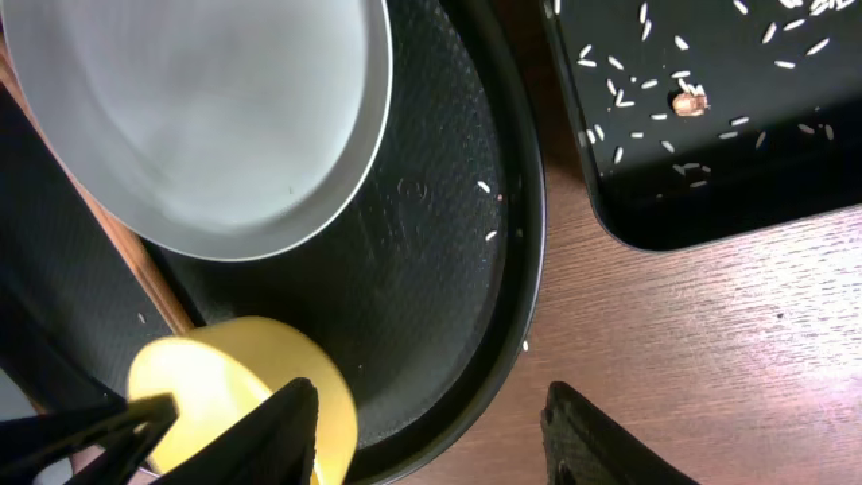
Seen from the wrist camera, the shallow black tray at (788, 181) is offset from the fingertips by 14.2 cm to the right.
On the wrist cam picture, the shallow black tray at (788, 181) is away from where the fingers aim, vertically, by 2.2 cm up.
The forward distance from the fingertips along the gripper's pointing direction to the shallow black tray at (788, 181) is 9.4 cm.
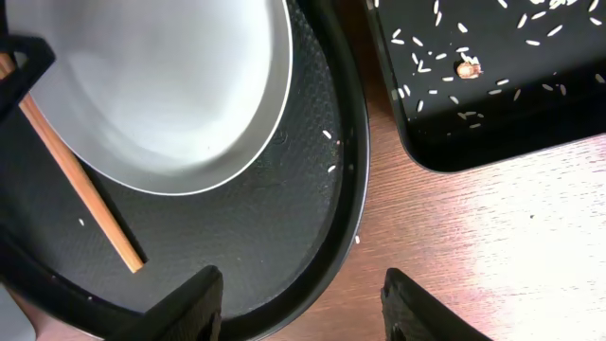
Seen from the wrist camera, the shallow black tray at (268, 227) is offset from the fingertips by 2.5 cm to the left.
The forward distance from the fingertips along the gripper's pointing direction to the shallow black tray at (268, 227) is 12.3 cm.
